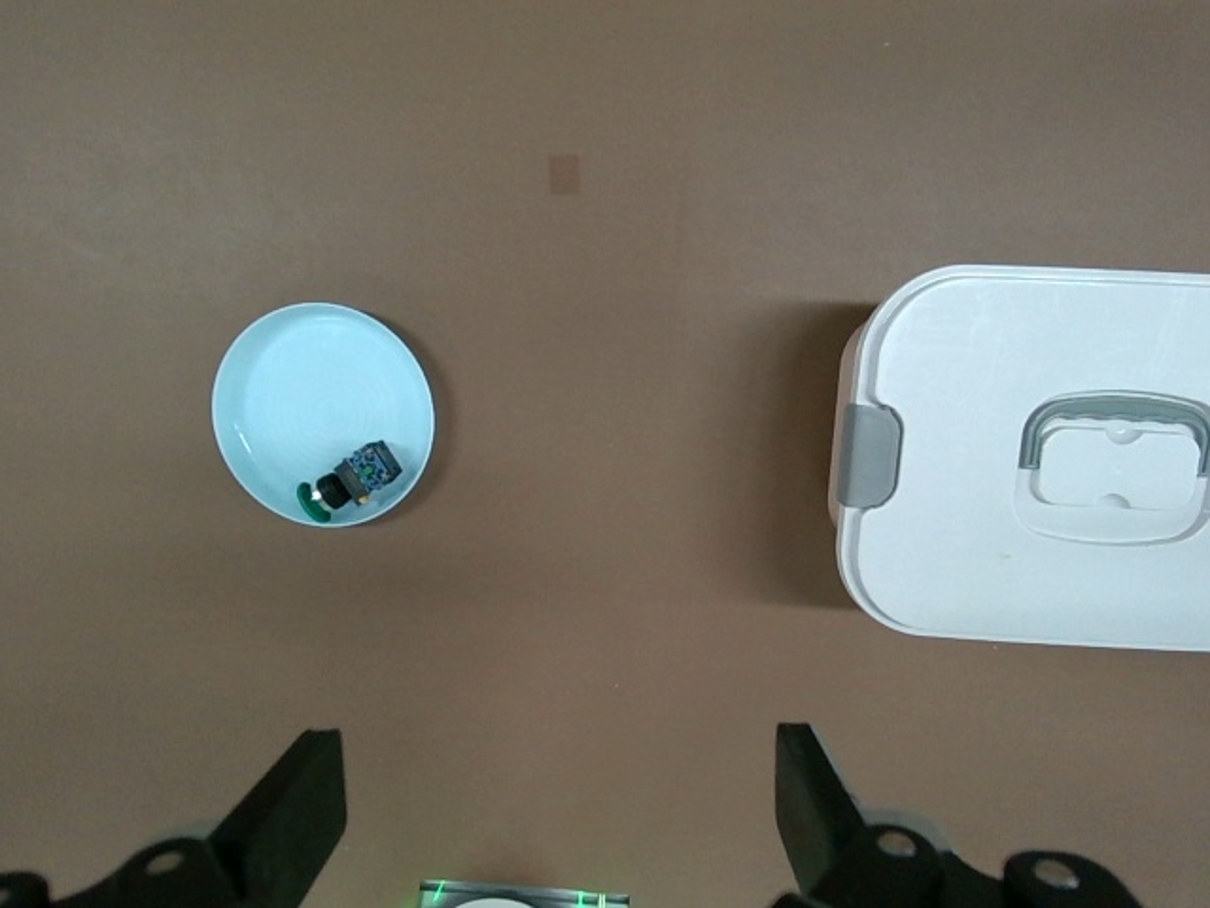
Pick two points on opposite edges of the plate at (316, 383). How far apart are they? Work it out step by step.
Real span ~ 18.4 cm
Edges: (212, 415), (433, 415)
Apparent span = 433 - 212 = 221 px
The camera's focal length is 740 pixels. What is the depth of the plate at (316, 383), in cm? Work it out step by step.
Depth = focal length * real span / apparent span = 740 * 18.4 / 221 = 61.6 cm
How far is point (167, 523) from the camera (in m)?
0.638
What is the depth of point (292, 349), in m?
0.604
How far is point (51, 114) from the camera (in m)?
0.581
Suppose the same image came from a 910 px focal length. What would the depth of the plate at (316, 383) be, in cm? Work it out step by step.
Depth = focal length * real span / apparent span = 910 * 18.4 / 221 = 75.8 cm
